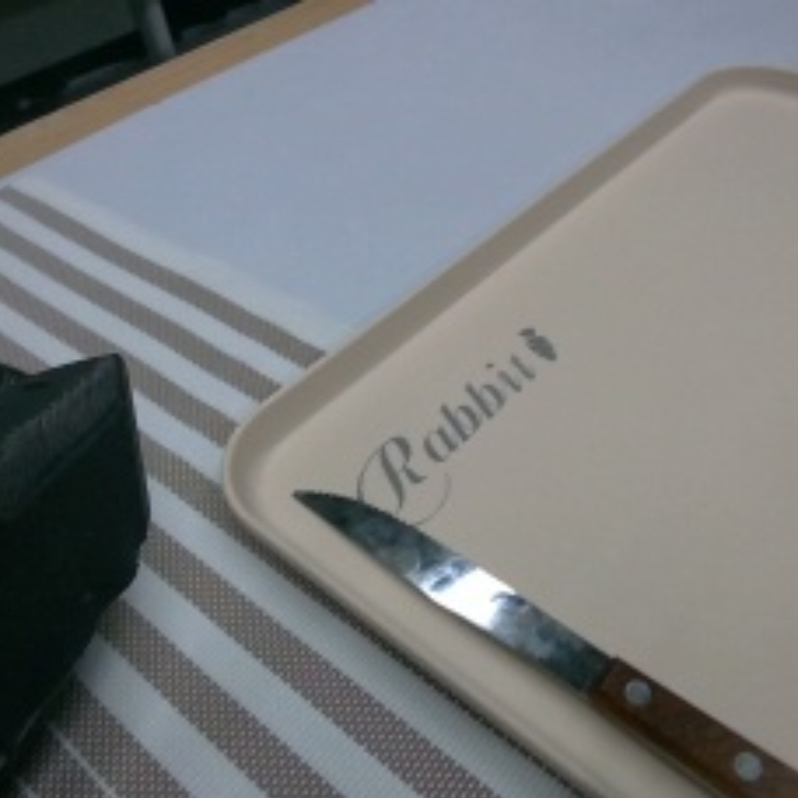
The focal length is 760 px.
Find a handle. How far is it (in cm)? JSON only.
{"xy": [778, 796], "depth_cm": 16.5}
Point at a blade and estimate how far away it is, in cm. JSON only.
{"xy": [453, 582], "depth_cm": 20.9}
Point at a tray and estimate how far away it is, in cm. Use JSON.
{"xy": [593, 407], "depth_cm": 25.6}
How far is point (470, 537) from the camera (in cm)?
22.1
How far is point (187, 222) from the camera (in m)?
0.357
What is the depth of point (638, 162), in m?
0.368
